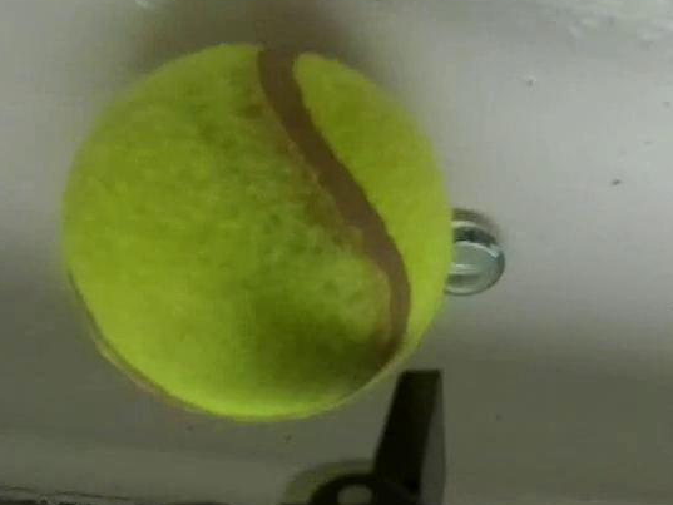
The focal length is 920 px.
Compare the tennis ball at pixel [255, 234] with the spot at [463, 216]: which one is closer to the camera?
The tennis ball at pixel [255, 234]
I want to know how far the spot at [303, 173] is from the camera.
About 13.9 centimeters
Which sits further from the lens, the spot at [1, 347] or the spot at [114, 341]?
The spot at [1, 347]
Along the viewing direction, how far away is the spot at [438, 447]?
About 14.4 centimeters
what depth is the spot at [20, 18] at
About 18.0 centimeters
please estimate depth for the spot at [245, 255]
About 13.7 centimeters
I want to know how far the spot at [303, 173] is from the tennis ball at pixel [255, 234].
About 1.2 centimeters
